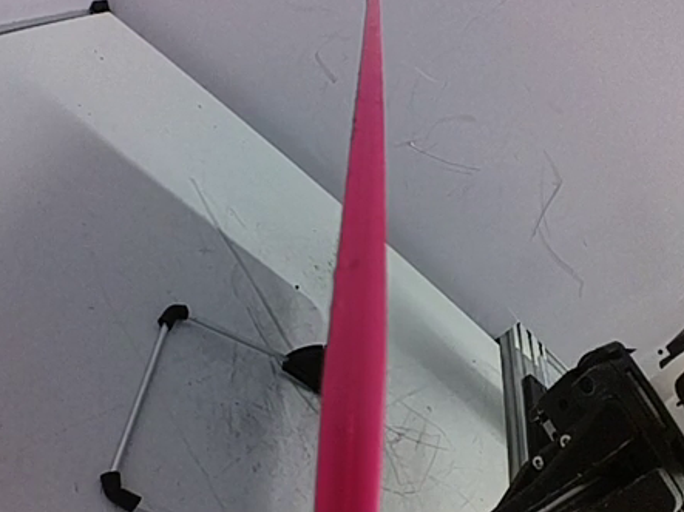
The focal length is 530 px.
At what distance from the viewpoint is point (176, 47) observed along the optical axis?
639 mm

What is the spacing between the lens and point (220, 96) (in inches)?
25.90

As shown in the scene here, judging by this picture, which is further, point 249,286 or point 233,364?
point 249,286

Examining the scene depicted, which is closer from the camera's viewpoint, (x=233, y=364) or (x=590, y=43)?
(x=233, y=364)

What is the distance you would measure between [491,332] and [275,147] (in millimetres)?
407

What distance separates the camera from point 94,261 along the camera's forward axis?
1.123 feet

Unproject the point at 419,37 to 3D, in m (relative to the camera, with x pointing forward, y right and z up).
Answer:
(0.589, 0.092, 0.261)

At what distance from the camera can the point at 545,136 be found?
2.007 ft

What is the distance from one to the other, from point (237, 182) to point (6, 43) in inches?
11.13

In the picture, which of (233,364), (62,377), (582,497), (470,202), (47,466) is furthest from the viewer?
(470,202)

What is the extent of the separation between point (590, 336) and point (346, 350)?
0.774 metres

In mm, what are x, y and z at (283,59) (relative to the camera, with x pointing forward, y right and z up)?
(627, -73, 247)

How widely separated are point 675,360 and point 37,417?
0.315 meters

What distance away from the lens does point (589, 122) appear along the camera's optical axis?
59.2 centimetres

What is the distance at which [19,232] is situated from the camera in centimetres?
31.0

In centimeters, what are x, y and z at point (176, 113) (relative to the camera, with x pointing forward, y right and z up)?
(54.3, -18.0, 15.7)

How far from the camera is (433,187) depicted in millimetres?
666

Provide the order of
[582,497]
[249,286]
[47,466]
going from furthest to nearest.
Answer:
[249,286], [47,466], [582,497]

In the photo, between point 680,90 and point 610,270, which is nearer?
point 680,90

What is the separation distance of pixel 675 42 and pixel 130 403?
68.1 cm

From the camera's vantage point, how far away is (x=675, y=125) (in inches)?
22.29

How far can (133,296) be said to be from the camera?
0.348 m

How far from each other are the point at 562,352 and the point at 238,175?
544 mm
